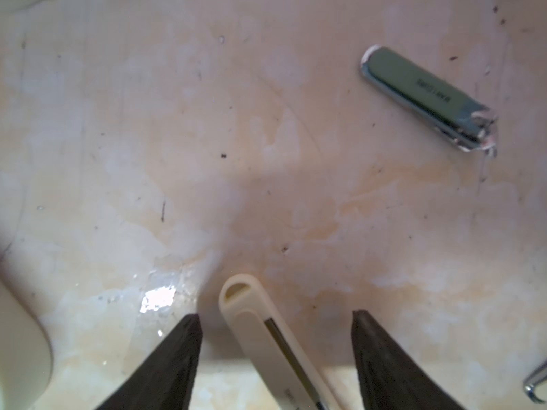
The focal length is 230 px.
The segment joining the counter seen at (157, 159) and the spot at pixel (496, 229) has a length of 149 mm.
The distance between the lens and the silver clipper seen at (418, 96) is 89 mm.
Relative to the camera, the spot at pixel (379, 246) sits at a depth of 102 mm.
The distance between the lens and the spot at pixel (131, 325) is 101 mm.
